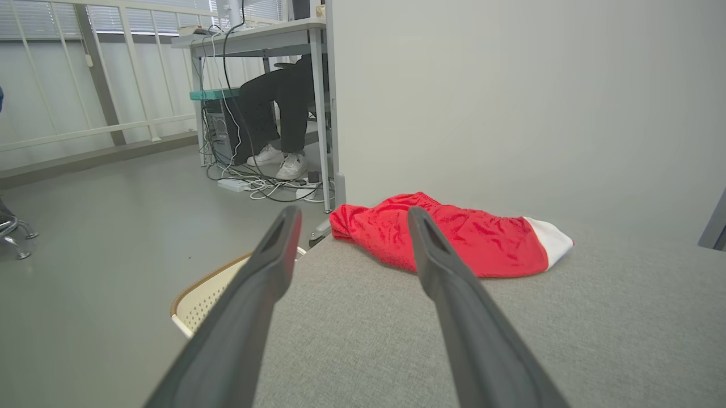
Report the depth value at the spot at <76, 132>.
6.5ft
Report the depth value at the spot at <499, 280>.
1.0ft
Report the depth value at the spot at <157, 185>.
5.7ft
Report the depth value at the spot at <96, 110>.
6.8ft
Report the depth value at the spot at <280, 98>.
4.9ft
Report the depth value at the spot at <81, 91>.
6.4ft
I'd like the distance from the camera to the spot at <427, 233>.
0.3ft
